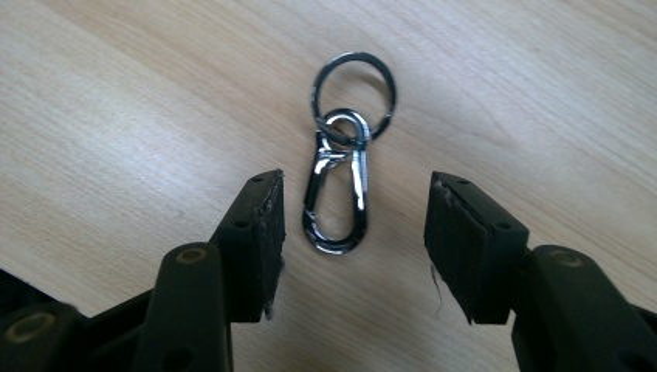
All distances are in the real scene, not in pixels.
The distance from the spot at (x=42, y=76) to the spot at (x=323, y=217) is 0.111 m.
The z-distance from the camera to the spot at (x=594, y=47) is 0.115 m.
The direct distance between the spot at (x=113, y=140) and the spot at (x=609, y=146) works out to 0.176 m.
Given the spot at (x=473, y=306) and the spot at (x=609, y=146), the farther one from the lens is the spot at (x=609, y=146).
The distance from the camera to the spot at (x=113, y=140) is 0.120 m.
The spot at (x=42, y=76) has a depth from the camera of 0.119 m.
